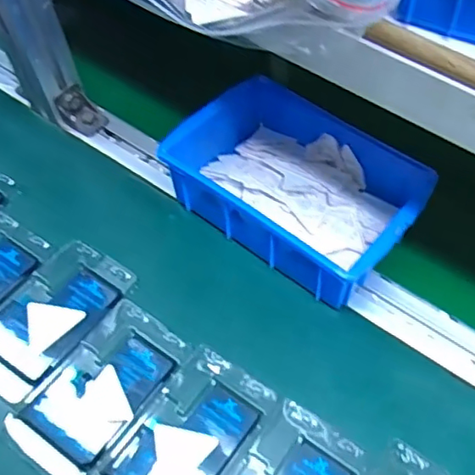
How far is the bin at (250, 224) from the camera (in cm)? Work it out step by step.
Opposite edges: (195, 111), (394, 246)
True size ≈ 20.8 cm
Size in the image = √((394 − 195)² + (246 − 111)²) = 240 px
Focal length ≈ 570 px
Distance from the camera = focal length × true size ÷ size in the image = 570 × 20.8 ÷ 240 = 49.4 cm
